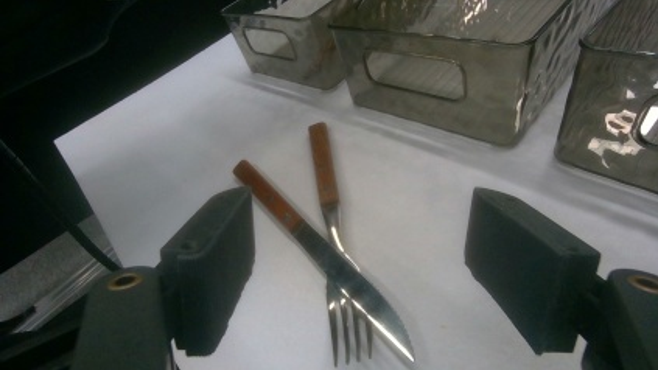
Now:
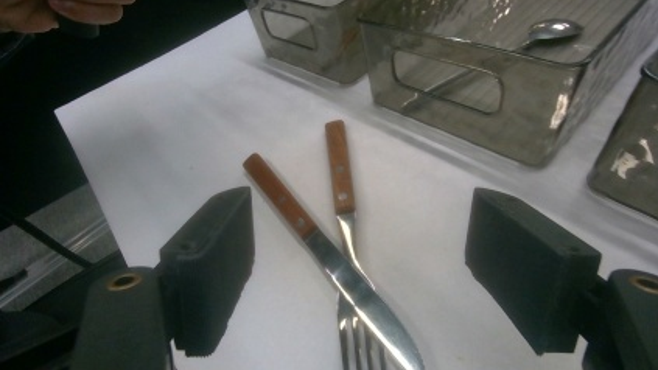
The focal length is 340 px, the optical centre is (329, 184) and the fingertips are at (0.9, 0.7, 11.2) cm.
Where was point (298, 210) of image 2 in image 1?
[285, 207]
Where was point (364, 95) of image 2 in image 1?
[344, 98]
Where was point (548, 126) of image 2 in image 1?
[512, 107]
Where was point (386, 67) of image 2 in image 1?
[361, 69]
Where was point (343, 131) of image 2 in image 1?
[325, 132]
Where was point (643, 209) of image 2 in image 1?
[607, 173]
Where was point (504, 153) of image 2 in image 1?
[477, 136]
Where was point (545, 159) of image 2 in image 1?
[515, 138]
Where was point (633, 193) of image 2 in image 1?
[597, 160]
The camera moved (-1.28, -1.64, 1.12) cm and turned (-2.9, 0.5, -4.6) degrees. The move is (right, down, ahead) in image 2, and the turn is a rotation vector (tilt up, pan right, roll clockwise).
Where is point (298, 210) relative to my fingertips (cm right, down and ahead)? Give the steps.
In image 1: (285, 207)
Lens distortion: small
With the camera's turn undone = (285, 207) rotated by (2.9, -0.5, 4.6) degrees = (281, 186)
Disparity in y = 186 − 210 = -24 px
Pixels from centre = 186 − 184 = 2 px
Depth = (focal length × move down − pixels from centre × move ahead) ÷ disparity = (340 × (-1.64) − 2 × 1.12) ÷ (-24) = (-557.6 − 2.24) ÷ (-24) = -559.84 ÷ (-24) = 23.3 cm
Right of the camera = (x − centre x) × depth ÷ focal length = (298 − 329) × 23.3 ÷ 340 = -2.1 cm
Down from the camera = (y − centre y) × depth ÷ focal length = (210 − 184) × 23.3 ÷ 340 = 1.8 cm
Offset = (right, down, depth) − fingertips = (-2.1, 1.8, 23.3) − (0.9, 0.7, 11.2) = (-3.0, 1.1, 12.1) cm
Between the fingers? no
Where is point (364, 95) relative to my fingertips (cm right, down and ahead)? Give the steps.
In image 1: (344, 98)
Lens distortion: small
With the camera's turn undone = (344, 98) rotated by (2.9, -0.5, 4.6) degrees = (349, 81)
Disparity in x = 349 − 364 = -15 px
Pixels from centre = 349 − 329 = 20 px
Depth = (focal length × move right − pixels from centre × move ahead) ÷ disparity = (340 × (-1.28) − 20 × 1.12) ÷ (-15) = (-435.2 − 22.4) ÷ (-15) = -457.6 ÷ (-15) = 30.5 cm
Right of the camera = (x − centre x) × depth ÷ focal length = (364 − 329) × 30.5 ÷ 340 = 3.1 cm
Down from the camera = (y − centre y) × depth ÷ focal length = (95 − 184) × 30.5 ÷ 340 = -8.0 cm
Offset = (right, down, depth) − fingertips = (3.1, -8.0, 30.5) − (0.9, 0.7, 11.2) = (2.2, -8.7, 19.3) cm
Between the fingers? no
